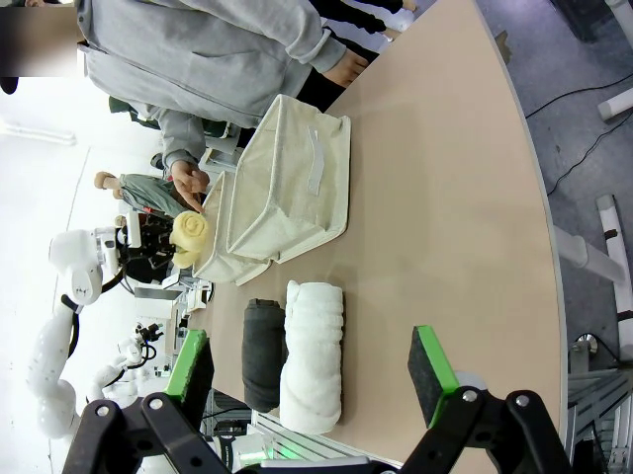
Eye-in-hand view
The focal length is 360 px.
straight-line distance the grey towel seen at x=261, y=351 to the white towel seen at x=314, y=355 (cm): 20
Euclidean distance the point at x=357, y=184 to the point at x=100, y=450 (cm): 52
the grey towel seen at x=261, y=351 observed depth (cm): 63
